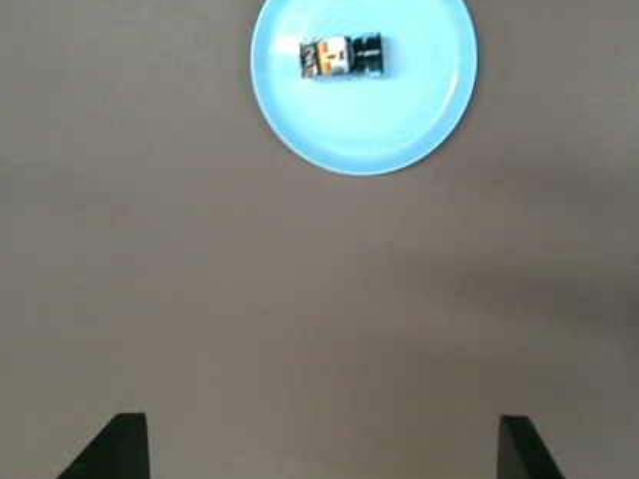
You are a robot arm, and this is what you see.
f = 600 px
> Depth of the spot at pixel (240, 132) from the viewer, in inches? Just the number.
20.9
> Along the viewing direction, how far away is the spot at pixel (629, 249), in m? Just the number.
0.505
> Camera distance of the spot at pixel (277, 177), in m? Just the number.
0.535
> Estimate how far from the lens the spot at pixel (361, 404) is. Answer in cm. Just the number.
57.4
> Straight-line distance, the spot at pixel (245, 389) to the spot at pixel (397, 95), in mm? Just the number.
313
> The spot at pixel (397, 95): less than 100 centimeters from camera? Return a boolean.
true
